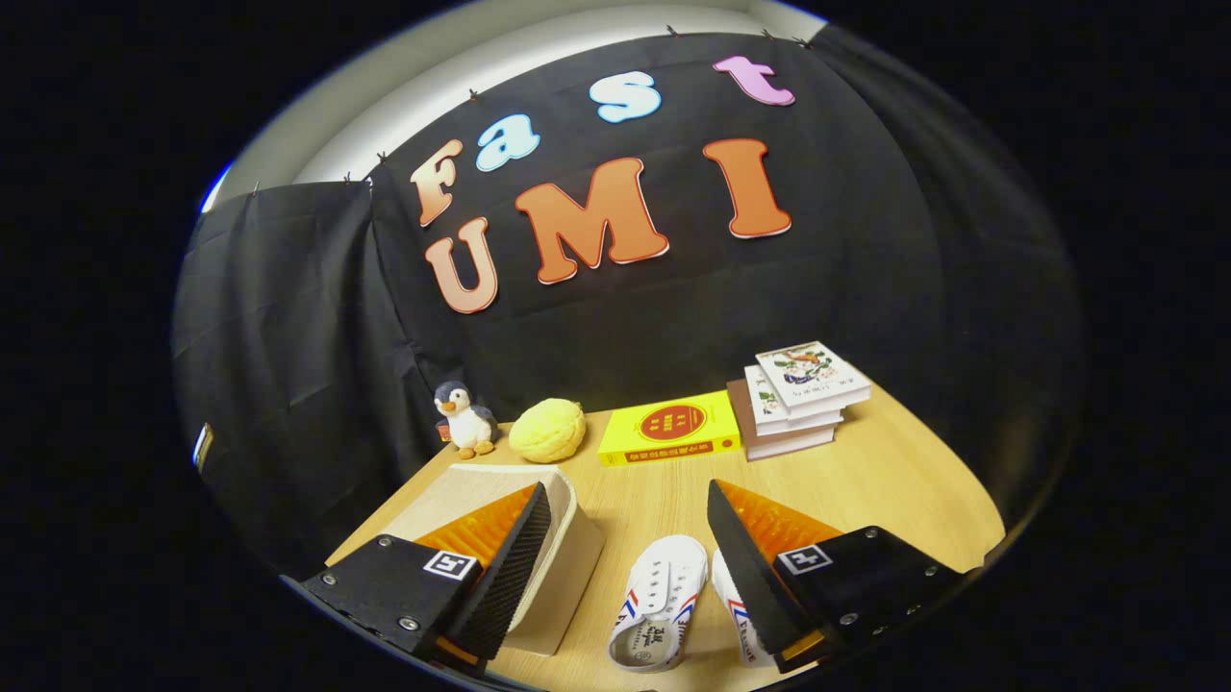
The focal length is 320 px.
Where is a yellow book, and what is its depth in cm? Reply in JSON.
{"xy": [671, 428], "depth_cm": 57.6}
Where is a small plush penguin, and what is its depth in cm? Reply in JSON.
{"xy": [465, 419], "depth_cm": 71.9}
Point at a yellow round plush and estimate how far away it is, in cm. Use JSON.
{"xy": [547, 430], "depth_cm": 59.3}
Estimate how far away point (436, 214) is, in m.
0.843
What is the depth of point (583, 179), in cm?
70.2
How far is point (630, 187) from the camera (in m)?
0.687
